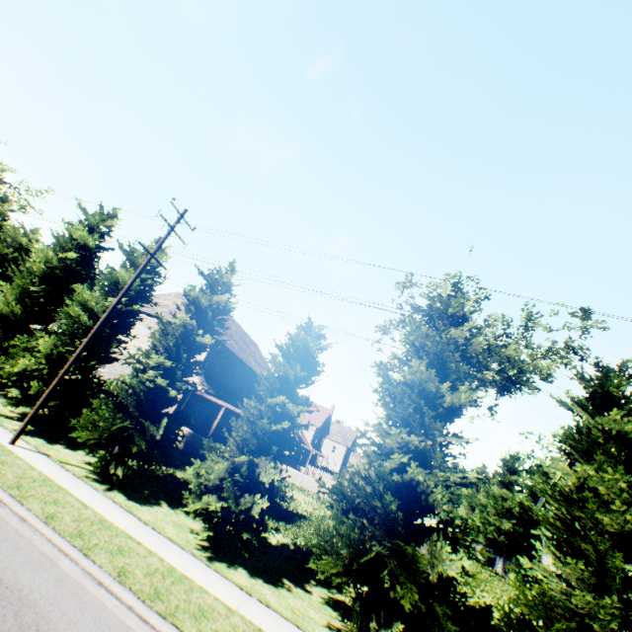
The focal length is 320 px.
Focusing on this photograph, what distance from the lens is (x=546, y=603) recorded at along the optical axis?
8.38m

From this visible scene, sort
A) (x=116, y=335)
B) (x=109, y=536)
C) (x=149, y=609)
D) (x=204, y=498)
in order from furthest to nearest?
(x=116, y=335) > (x=204, y=498) > (x=109, y=536) > (x=149, y=609)

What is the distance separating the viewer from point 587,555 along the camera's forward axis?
8.49 meters

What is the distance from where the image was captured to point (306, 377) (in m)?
13.3

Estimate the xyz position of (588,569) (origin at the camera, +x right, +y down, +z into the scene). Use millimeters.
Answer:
(7513, 6995, 8727)

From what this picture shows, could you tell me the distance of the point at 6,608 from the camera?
5160mm

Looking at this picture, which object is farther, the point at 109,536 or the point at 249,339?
the point at 249,339

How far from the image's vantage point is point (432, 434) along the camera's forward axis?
10.2 metres

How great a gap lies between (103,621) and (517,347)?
99.2 feet

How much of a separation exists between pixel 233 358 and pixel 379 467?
18.3 meters

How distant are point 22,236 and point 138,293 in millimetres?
10089

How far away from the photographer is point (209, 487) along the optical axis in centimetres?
1084

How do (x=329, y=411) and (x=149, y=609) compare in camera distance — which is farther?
(x=329, y=411)

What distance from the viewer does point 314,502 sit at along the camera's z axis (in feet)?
71.4

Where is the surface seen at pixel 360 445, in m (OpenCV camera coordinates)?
(1.47, 4.25, 10.34)

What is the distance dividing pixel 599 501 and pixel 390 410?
605cm

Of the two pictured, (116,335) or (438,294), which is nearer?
(438,294)

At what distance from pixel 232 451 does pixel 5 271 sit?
2179 centimetres

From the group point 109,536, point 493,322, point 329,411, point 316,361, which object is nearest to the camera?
point 109,536

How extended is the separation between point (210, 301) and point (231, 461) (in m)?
7.20

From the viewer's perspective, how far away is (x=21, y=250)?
21.3m

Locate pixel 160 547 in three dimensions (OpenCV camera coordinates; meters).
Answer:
(-4.48, 6.66, 9.09)

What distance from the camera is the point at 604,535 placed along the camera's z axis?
28.0 feet
